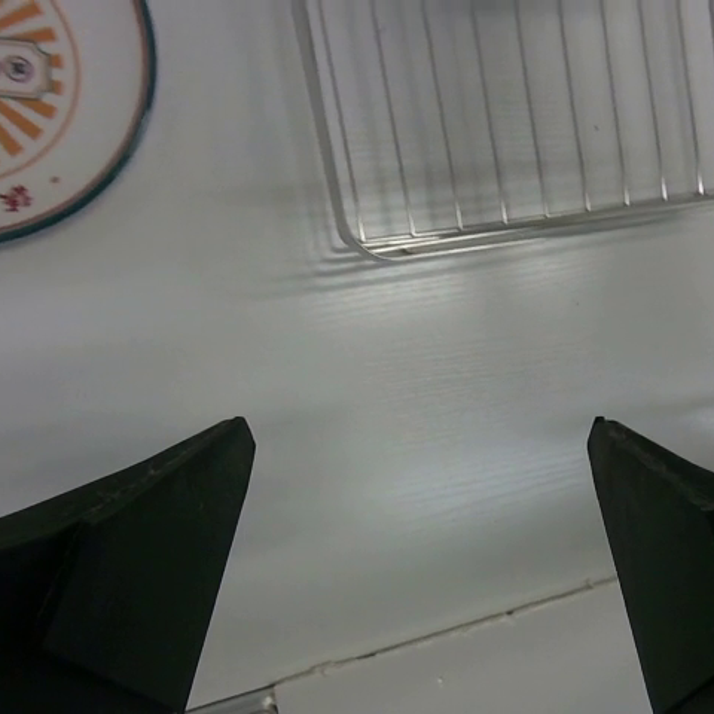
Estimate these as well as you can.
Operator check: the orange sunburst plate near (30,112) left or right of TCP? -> left
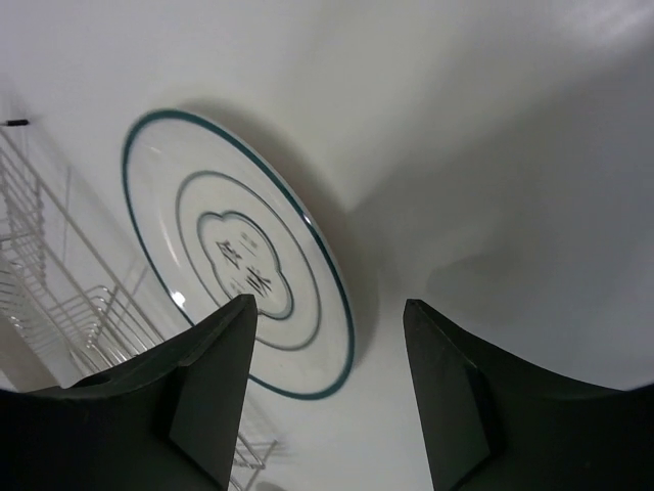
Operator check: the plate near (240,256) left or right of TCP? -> left
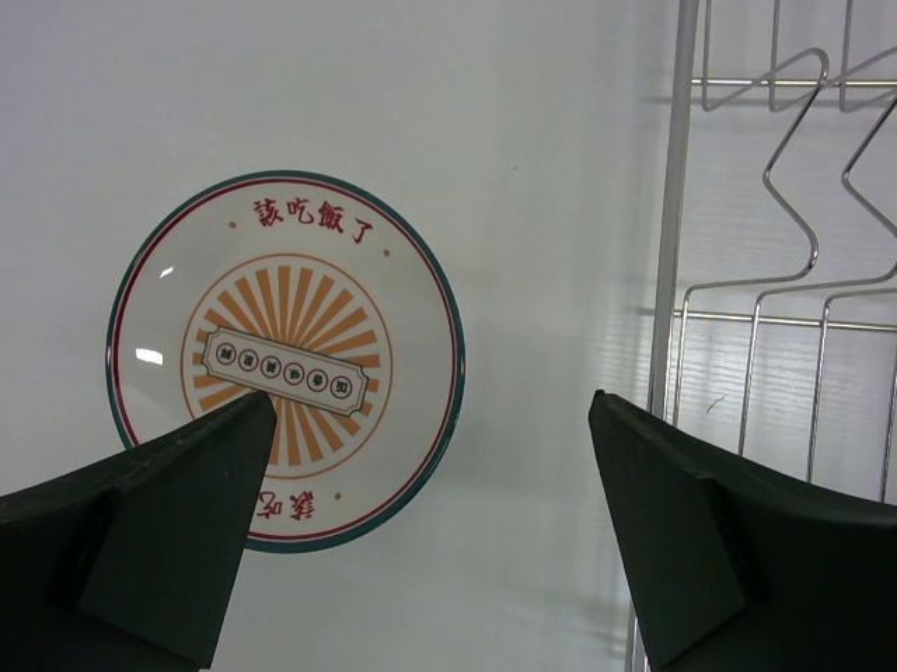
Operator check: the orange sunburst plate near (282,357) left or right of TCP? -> left
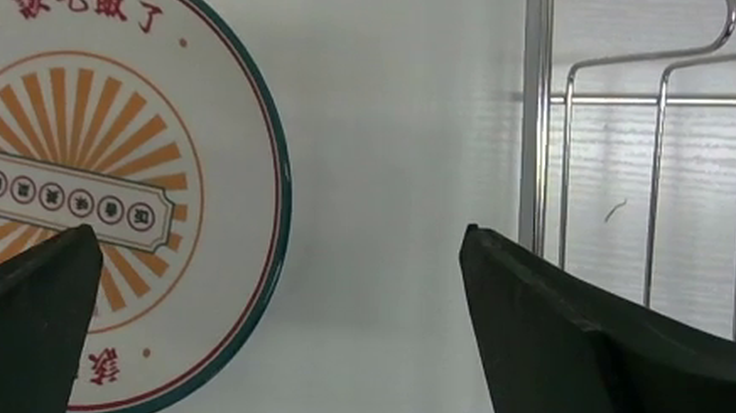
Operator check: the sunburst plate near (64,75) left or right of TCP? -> left
